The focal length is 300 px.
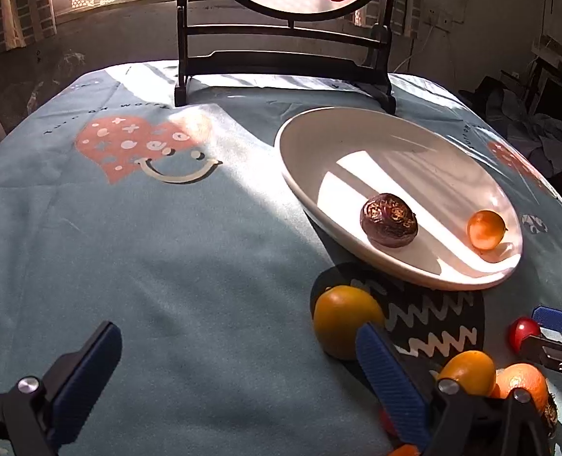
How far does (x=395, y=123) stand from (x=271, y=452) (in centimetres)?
36.2

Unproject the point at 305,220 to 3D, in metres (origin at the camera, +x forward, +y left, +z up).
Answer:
(0.234, -0.019, 0.006)

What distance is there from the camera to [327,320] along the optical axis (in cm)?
14.7

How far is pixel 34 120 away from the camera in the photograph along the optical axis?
1.005ft

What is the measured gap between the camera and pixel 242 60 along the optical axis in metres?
0.43

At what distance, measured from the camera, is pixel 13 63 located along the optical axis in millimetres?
666

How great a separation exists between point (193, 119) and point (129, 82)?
0.24 m

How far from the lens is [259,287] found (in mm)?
184

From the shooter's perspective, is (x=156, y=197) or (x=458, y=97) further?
(x=458, y=97)

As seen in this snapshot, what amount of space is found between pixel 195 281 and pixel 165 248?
35 mm

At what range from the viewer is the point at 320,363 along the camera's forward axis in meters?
0.15

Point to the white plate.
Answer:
[289, 169]

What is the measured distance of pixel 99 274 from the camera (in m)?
0.17

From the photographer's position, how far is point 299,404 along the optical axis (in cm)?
13.6

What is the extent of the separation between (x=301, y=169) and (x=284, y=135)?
3.6 centimetres

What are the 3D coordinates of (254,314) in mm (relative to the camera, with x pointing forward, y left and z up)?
(171, 15, -51)

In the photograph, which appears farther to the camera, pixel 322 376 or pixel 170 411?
pixel 322 376

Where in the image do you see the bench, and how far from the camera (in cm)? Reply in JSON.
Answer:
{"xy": [140, 271], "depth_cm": 17.6}

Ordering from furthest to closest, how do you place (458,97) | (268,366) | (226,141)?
1. (458,97)
2. (226,141)
3. (268,366)
